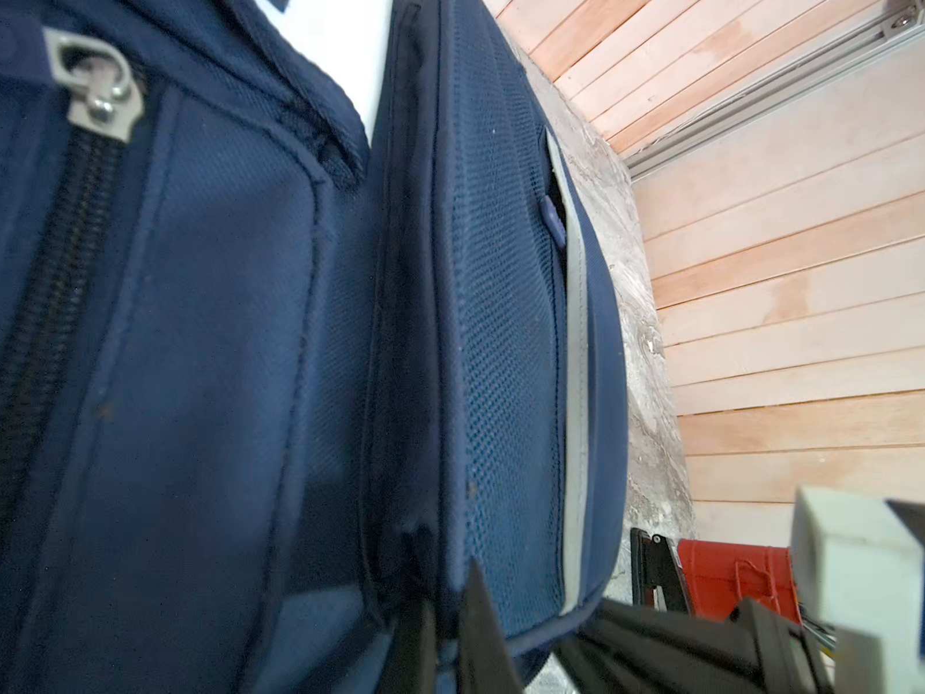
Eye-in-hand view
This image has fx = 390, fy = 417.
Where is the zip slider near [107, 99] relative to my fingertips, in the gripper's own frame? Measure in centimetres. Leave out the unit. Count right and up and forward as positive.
(-6.2, 9.5, 2.5)
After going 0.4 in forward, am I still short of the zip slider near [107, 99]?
yes
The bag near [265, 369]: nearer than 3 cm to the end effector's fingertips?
no
